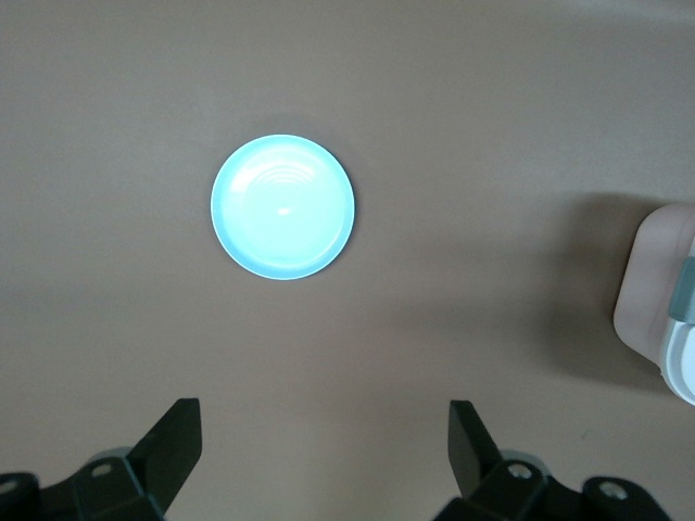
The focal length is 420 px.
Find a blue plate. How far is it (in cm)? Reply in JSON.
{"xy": [283, 200], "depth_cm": 54.9}
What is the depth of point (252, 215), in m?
0.55
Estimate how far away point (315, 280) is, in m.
0.57
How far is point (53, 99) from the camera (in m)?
0.54
